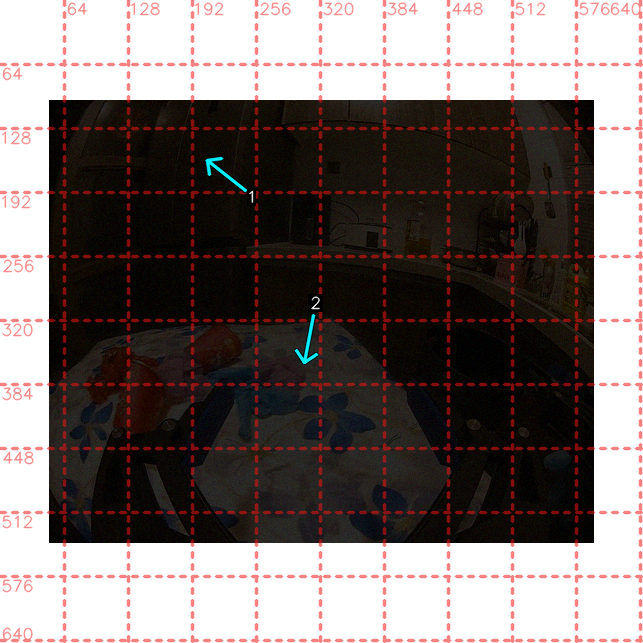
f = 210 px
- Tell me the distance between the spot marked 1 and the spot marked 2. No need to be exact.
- approximately 0.91 metres
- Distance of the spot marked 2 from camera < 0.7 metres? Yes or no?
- yes
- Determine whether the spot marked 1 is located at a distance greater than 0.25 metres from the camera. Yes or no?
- yes
